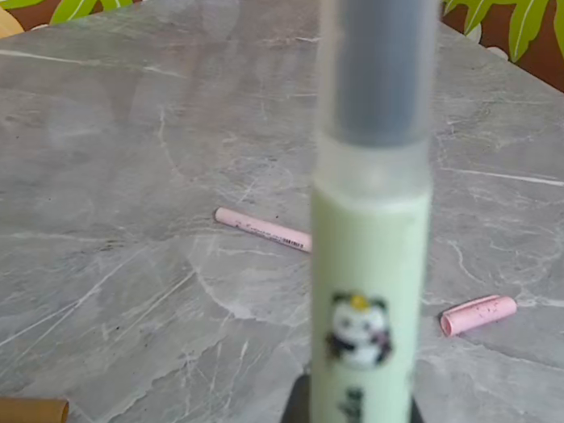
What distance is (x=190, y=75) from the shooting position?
0.546 meters

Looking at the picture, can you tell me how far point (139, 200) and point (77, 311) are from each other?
0.299 feet

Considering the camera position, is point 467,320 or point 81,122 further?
point 81,122

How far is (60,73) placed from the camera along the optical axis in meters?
0.528

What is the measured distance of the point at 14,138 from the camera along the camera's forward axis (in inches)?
18.29

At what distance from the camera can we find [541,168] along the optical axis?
0.506m

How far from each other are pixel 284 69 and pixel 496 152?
0.233 m

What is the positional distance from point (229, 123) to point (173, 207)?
106mm

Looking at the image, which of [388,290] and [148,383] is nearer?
[388,290]

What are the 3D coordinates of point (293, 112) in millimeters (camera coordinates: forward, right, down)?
(525, 12, -92)

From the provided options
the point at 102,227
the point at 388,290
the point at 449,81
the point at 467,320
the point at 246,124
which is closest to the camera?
the point at 388,290

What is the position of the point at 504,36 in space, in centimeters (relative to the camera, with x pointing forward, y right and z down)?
(68.3, 30.3, -22.1)

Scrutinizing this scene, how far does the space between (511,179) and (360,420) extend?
479mm

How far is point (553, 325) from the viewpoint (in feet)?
1.295

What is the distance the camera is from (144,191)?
1.452ft

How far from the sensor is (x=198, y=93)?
527mm

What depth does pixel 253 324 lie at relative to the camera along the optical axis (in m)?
0.378
